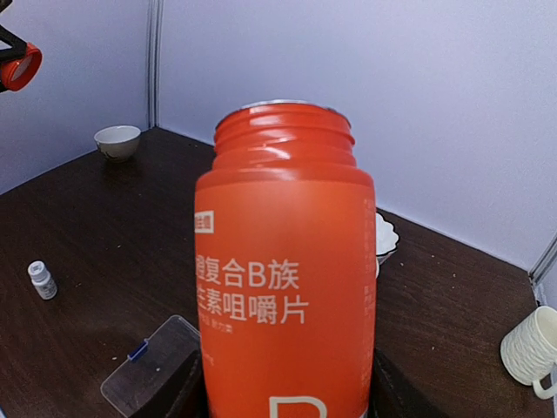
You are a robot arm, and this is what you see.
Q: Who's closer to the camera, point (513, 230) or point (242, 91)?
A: point (513, 230)
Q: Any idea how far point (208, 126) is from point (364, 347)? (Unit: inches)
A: 31.9
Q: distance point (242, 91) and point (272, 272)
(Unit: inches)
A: 28.3
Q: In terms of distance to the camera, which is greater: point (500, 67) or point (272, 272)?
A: point (500, 67)
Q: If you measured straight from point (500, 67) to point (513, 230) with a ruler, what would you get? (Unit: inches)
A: 14.2
